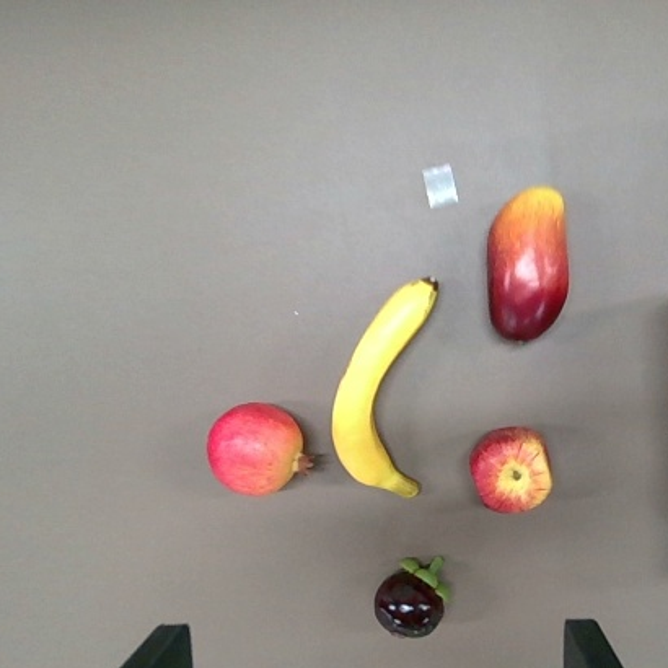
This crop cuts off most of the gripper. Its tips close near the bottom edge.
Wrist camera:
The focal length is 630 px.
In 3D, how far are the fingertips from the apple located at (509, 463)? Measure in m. 0.349 m.
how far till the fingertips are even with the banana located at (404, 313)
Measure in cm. 35.6 cm.
